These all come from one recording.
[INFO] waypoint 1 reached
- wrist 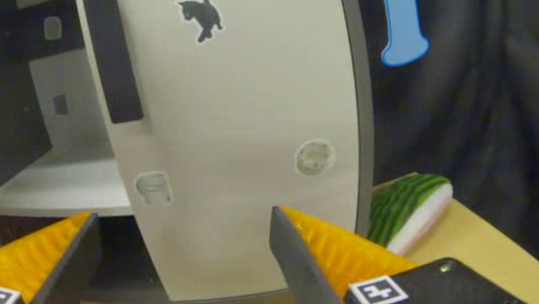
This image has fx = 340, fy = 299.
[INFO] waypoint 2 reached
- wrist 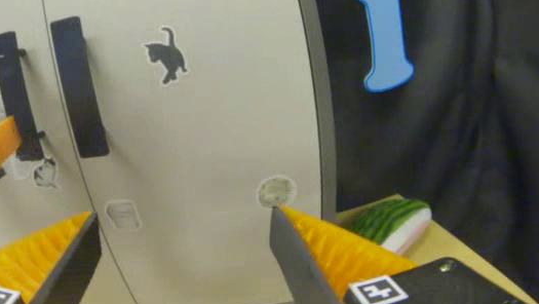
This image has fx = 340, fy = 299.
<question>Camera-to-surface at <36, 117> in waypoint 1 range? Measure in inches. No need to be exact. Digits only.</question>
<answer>19</answer>
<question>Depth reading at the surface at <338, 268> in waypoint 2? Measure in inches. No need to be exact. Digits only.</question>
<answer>4</answer>
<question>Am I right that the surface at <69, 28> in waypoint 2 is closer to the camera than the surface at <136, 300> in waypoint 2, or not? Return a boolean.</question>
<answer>True</answer>
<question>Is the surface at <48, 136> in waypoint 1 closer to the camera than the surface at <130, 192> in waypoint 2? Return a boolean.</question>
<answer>False</answer>
